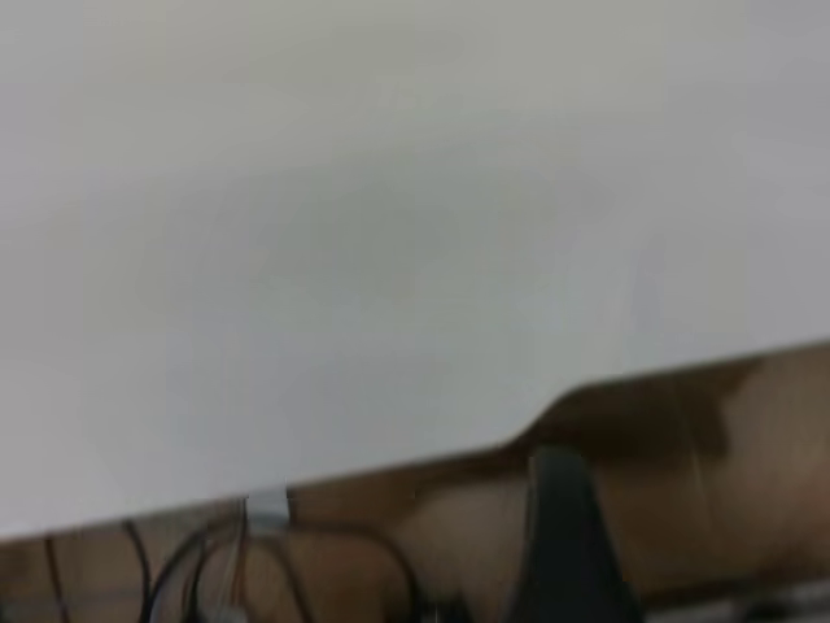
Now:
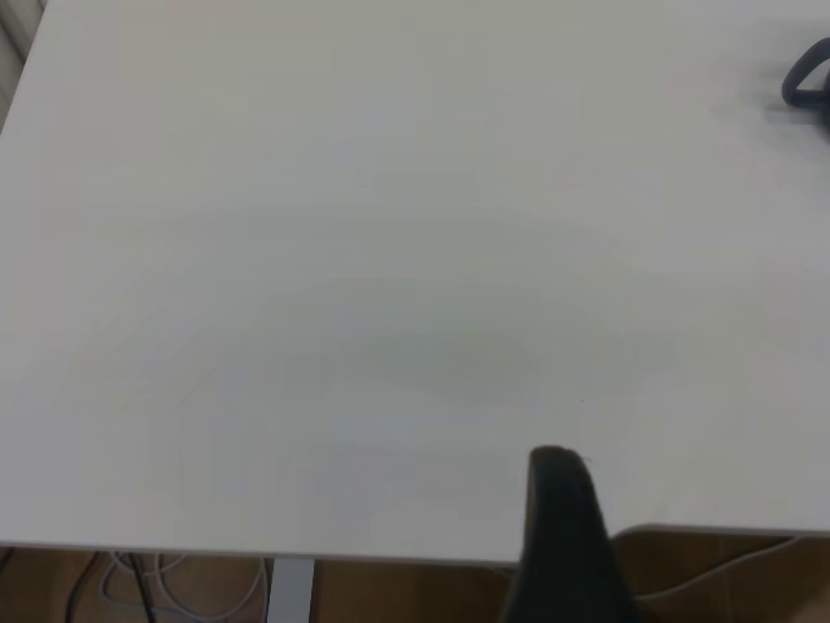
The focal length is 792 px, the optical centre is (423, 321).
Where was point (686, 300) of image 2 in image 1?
[591, 132]
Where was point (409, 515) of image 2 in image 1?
[345, 423]
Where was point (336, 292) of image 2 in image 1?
[215, 200]
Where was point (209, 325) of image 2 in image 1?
[83, 266]
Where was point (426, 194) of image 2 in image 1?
[289, 63]
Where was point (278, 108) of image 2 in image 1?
out of view
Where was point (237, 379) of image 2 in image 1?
[130, 320]
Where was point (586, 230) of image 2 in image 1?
[474, 72]
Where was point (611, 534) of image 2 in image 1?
[550, 396]
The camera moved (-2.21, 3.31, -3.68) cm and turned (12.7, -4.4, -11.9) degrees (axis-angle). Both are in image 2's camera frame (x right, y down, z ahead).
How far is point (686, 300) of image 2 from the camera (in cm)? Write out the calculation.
In image 1: (591, 132)
Lens distortion: small
Corrected for the turn = (591, 132) rotated by (-12.7, 4.4, 11.9) degrees = (668, 352)
Parallax in y = 352 - 300 = 52 px
Pixels from centre = 352 - 321 = 31 px
Depth = (focal length * move down - pixels from centre * move ahead) / parallax = (792 * 3.31 - 31 * (-3.68)) / 52 = (2621.52 - (-114.08)) / 52 = 2735.6 / 52 = 52.6 cm
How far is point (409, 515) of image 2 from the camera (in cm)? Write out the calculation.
In image 1: (345, 423)
Lens distortion: small
Corrected for the turn = (345, 423) rotated by (-12.7, 4.4, 11.9) degrees = (364, 594)
Parallax in y = 594 - 515 = 79 px
Pixels from centre = 594 - 321 = 273 px
Depth = (focal length * move down - pixels from centre * move ahead) / parallax = (792 * 3.31 - 273 * (-3.68)) / 79 = (2621.52 - (-1004.64)) / 79 = 3626.16 / 79 = 45.9 cm
